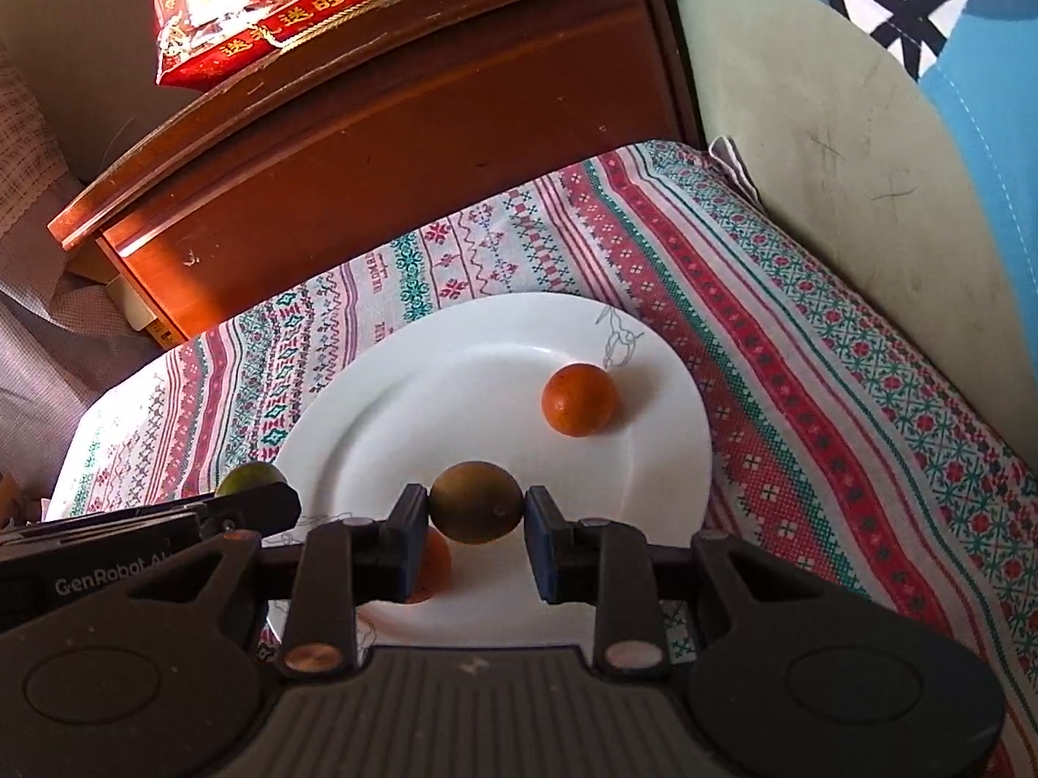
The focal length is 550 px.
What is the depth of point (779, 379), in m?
0.19
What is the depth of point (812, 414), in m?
0.17
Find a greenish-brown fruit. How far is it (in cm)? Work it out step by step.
Pixel: (476, 501)
Edge pixels: (477, 461), (477, 544)
Size in pixels = 544 - 461 = 83 px
Physical size ~ 2.2 cm
Distance from the camera = focal length * physical size / size in pixels = 550 * 2.2 / 83 = 14.6 cm
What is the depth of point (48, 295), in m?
0.46
